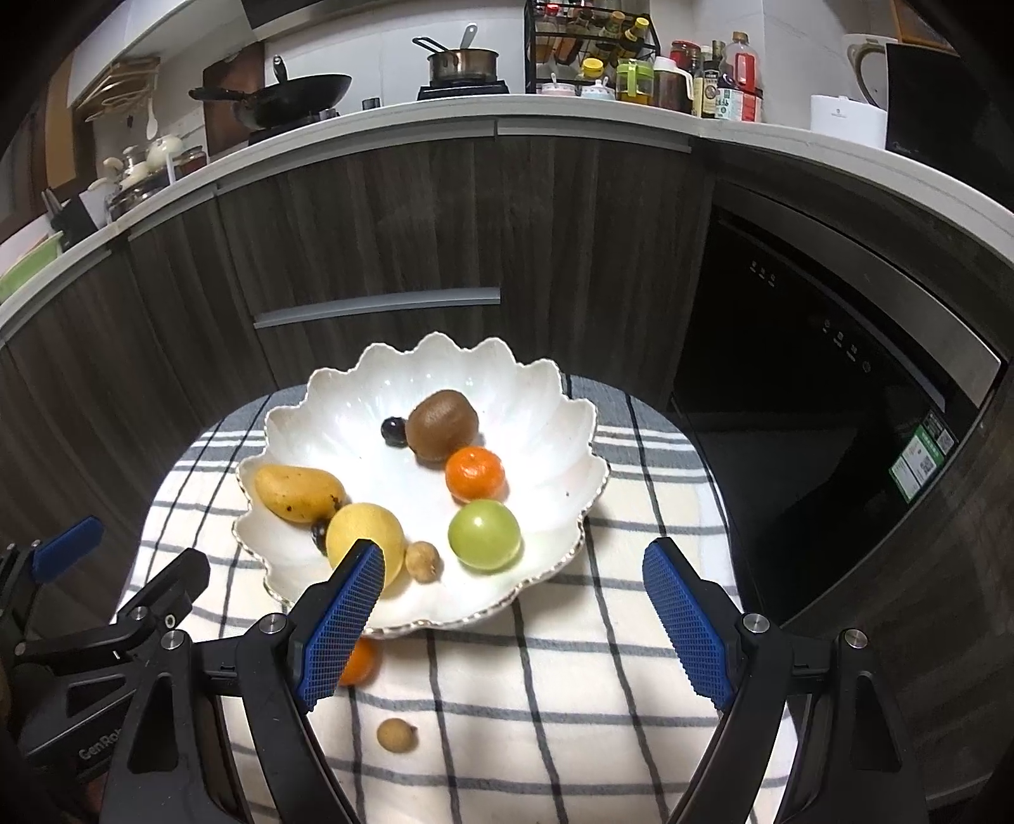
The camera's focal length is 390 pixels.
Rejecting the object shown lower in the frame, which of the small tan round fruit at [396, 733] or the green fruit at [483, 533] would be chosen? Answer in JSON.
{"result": "the green fruit"}

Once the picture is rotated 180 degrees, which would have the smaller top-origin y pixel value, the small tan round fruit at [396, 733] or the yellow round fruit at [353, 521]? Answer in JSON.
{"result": "the small tan round fruit"}

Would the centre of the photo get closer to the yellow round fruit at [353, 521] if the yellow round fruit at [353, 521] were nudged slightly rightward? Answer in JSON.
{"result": "yes"}

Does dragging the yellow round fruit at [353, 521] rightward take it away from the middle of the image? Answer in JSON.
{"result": "no"}

